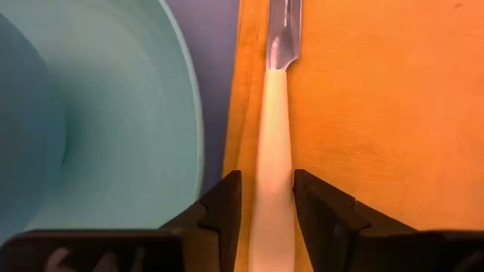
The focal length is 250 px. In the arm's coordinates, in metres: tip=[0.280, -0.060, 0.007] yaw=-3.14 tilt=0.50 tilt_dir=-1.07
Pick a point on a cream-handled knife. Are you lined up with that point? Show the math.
Cream-handled knife: at (272, 143)
Where the gripper would land: (267, 178)
Error right in the image ≈ 0.003 m
Error up in the image ≈ 0.015 m
Image right, in the arm's axes = (cos(yaw), sin(yaw)) = (cos(-3.14), sin(-3.14)) = (-1.000, -0.002)
Image up, in the arm's axes = (-sin(yaw), cos(yaw)) = (0.002, -1.000)
Move = error right × image right + error up × image up = 0.003 × (-1.000, -0.002) + 0.015 × (0.002, -1.000) = (-0.003, -0.015) m
Target = tip + move = (0.280, -0.060) + (-0.003, -0.015) = (0.277, -0.075) m
Length of the move = √((-0.003)² + (-0.015)²) = 0.015 m
Lined up (within 0.02 m)? 0.015 < 0.02, so yes
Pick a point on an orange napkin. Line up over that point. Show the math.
Orange napkin: at (378, 113)
Where the gripper would land: (267, 178)
Error right in the image ≈ 0.050 m
Error up in the image ≈ 0.030 m
Image right, in the arm's axes = (cos(yaw), sin(yaw)) = (cos(-3.14), sin(-3.14)) = (-1.000, -0.002)
Image up, in the arm's axes = (-sin(yaw), cos(yaw)) = (0.002, -1.000)
Move = error right × image right + error up × image up = 0.050 × (-1.000, -0.002) + 0.030 × (0.002, -1.000) = (-0.050, -0.030) m
Target = tip + move = (0.280, -0.060) + (-0.050, -0.030) = (0.230, -0.090) m
Length of the move = √((-0.050)² + (-0.030)²) = 0.058 m
Lined up before the move (within 0.02 m)? 0.058 ≥ 0.02, so no
